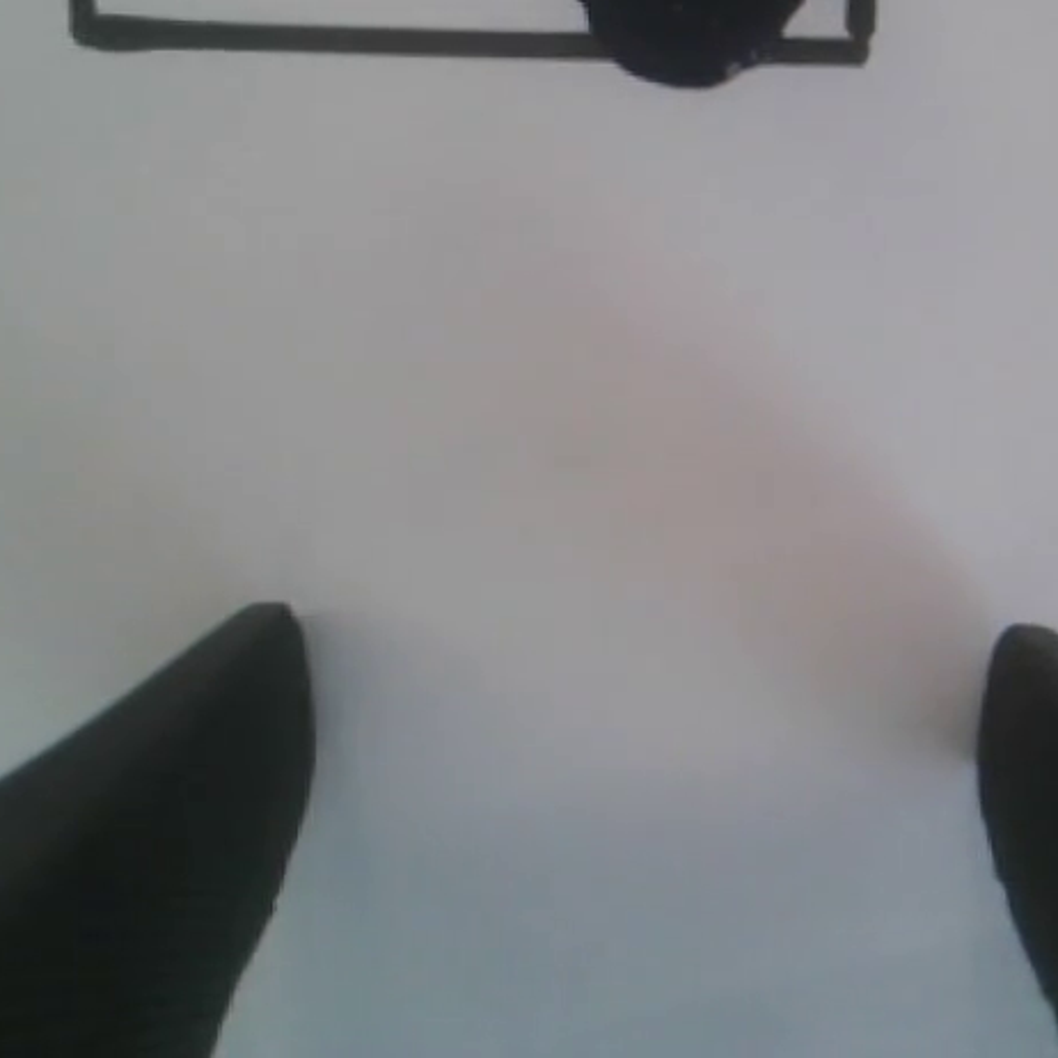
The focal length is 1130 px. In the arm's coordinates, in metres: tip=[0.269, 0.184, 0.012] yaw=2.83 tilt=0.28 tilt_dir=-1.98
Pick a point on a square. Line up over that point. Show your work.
Square: pixel (390, 37)
Going straight down, the gripper lands at: (654, 749)
Offset right in the image: about -0.029 m
Offset up in the image: about 0.075 m
Image right, in the arm's axes = (cos(yaw), sin(yaw)) = (cos(2.83), sin(2.83)) = (-0.952, 0.307)
Image up, in the arm's axes = (-sin(yaw), cos(yaw)) = (-0.307, -0.952)
Move = offset right * image right + offset up * image up = -0.029 * (-0.952, 0.307) + 0.075 * (-0.307, -0.952) = (0.005, -0.080) m
New position = tip + move = (0.269, 0.184) + (0.005, -0.080) = (0.274, 0.104) m
Length of the move = sqrt(0.005^2 + (-0.080)^2) = 0.080 m
Lined up before the move (within 0.02 m)? 0.080 >= 0.02, so no
